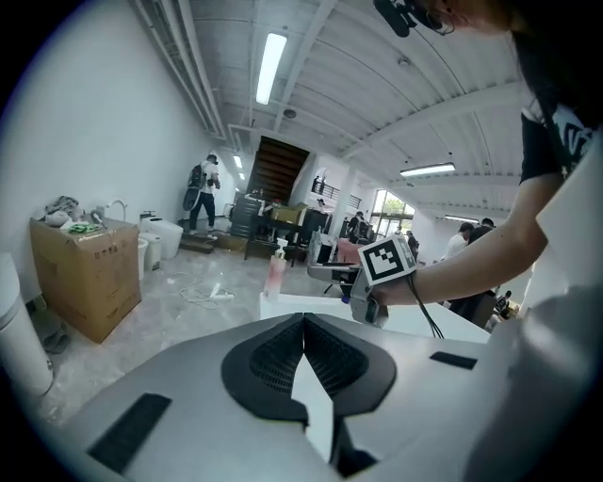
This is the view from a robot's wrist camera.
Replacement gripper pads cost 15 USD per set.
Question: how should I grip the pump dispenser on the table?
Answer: Grip it gently around the body and keep it upright, without pressing the pump head.

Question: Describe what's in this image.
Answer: A wide fisheye view from a gripper in a white workshop-like room, with a person reaching in from the right beside a white table, a pump bottle, a cardboard box on the left and other people in the background.

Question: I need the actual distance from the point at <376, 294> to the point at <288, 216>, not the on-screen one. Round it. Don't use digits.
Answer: three hundred three centimetres

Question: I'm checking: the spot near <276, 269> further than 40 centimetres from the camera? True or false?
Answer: true

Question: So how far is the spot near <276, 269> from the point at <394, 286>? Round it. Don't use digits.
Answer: forty-two centimetres

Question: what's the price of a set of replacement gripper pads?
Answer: 15 USD per set

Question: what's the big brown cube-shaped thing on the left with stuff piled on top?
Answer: It's a large cardboard box.

